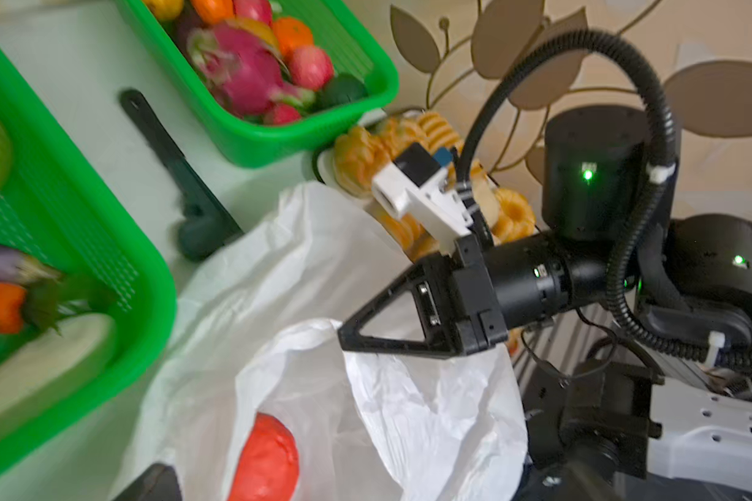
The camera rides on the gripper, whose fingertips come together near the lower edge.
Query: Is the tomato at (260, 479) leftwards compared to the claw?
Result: yes
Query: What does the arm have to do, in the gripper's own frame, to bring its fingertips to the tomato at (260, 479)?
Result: 7.4 cm left / 17.0 cm down / 12.8 cm forward
